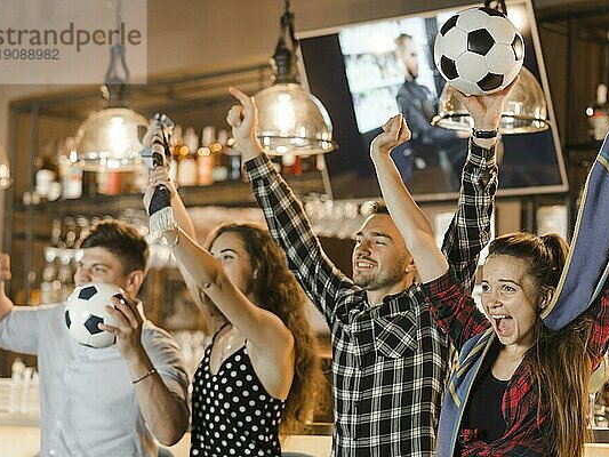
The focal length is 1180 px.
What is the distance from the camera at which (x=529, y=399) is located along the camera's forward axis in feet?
7.56

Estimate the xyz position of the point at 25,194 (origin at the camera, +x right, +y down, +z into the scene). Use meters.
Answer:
(-1.52, -0.18, 6.43)

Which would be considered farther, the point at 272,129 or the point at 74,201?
the point at 74,201

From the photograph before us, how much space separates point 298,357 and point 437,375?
55 centimetres

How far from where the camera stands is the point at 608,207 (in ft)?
7.67

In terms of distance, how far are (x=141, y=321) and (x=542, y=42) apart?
8.26ft

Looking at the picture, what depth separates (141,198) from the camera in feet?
19.7

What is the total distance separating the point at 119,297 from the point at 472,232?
3.05 ft

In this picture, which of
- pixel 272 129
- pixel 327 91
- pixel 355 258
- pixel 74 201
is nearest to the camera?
pixel 355 258

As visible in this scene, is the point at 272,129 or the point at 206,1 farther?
the point at 206,1

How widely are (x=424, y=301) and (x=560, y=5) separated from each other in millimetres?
2587

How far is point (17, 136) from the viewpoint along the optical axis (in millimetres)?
6573

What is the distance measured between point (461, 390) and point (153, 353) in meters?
1.07

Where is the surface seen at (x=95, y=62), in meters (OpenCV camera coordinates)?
(-1.11, -0.88, 6.26)

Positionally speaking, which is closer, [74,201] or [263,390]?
[263,390]

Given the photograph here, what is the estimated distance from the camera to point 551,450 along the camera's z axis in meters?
2.30

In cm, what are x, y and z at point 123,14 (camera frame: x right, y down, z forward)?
(-91, -108, 596)

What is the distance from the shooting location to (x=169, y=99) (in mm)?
6168

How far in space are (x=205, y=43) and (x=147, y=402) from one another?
329cm

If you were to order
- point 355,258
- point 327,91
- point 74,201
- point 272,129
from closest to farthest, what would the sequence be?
1. point 355,258
2. point 272,129
3. point 327,91
4. point 74,201

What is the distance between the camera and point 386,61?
5.00 m

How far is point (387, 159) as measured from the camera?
2.72 m

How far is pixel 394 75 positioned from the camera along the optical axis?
16.4 feet
